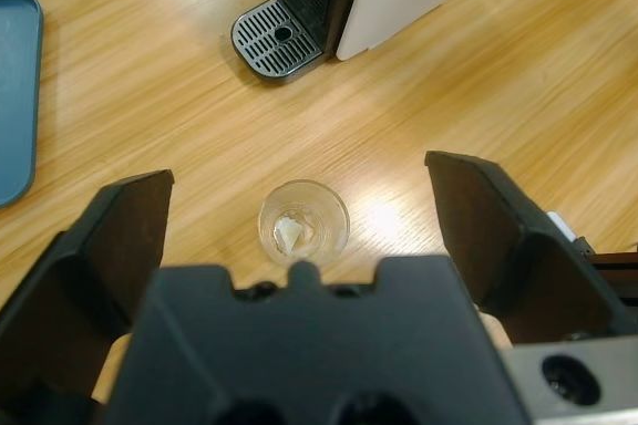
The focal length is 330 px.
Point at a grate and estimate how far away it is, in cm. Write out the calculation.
Pixel: (271, 40)
Endpoints: (248, 11), (295, 70)
Span in the image = √((295 - 248)² + (70 - 11)²) = 75 px
Physical span ≈ 8.3 cm
Depth = focal length × physical span / span in the image = 330 × 8.3 / 75 = 36.5 cm
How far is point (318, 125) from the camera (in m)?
0.364
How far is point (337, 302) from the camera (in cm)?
5.4
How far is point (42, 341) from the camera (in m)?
0.067
